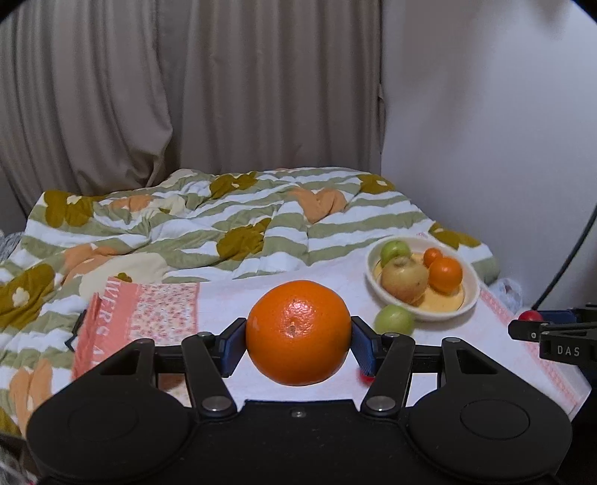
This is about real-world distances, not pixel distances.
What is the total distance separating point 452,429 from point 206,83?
145.5 cm

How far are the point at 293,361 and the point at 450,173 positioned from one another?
115.4cm

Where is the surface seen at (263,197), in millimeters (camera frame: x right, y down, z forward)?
(-142, -246, 1084)

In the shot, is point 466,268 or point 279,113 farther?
point 279,113

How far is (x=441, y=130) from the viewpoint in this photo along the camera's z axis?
97.0cm

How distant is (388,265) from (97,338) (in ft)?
1.471

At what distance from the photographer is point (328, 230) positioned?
36.87 inches

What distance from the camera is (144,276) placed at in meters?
0.696

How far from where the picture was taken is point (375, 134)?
1.383 meters

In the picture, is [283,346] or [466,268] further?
[466,268]

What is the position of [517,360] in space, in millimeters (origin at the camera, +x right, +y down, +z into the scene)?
(324, 149, 300)

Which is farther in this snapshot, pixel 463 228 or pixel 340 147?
pixel 340 147

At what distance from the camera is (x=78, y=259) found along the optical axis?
2.308ft

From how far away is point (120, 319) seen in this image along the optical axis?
1.203 ft

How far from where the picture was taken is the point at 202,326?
0.368 metres

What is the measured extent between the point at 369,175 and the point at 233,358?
132.1 cm

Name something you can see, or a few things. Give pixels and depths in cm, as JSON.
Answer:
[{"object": "white towel", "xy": [231, 298], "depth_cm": 41.2}, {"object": "white wall", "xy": [485, 112], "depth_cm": 72.7}]

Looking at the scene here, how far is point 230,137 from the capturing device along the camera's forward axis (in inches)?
52.26
